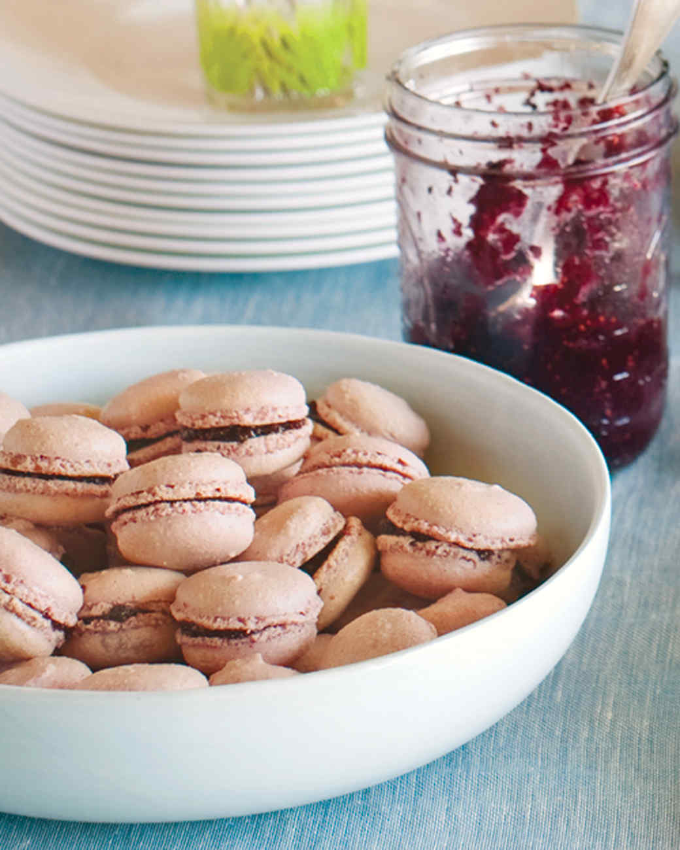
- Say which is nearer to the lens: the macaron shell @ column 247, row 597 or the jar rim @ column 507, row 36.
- The macaron shell.
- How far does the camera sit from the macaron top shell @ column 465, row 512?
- 0.429 meters.
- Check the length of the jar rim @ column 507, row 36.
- 0.086 meters.
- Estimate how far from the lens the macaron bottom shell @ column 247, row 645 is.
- 0.404 meters.
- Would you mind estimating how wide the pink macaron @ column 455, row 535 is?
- 0.039 meters.
